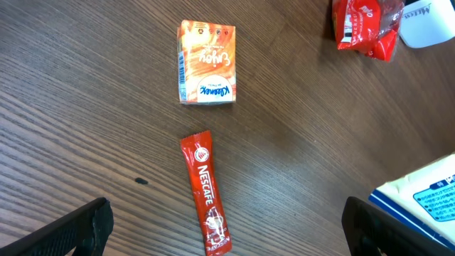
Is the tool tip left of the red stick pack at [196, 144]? no
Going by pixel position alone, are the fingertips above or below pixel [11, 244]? above
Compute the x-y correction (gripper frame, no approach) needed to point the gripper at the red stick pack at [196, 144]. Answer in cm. 3.2 centimeters to the left, 4.8 centimeters down
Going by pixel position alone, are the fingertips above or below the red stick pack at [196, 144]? below
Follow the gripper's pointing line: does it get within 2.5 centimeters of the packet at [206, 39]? no
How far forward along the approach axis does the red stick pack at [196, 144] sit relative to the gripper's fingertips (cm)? 13.6 centimeters
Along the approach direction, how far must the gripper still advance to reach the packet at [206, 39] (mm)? 155 millimeters
